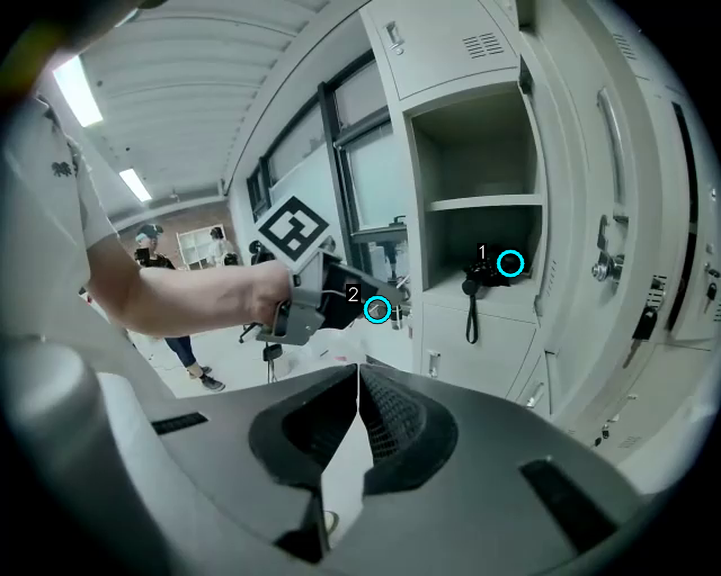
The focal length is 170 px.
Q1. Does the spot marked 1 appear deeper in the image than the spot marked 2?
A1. no

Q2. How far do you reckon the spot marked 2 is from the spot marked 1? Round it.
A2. about 109 cm

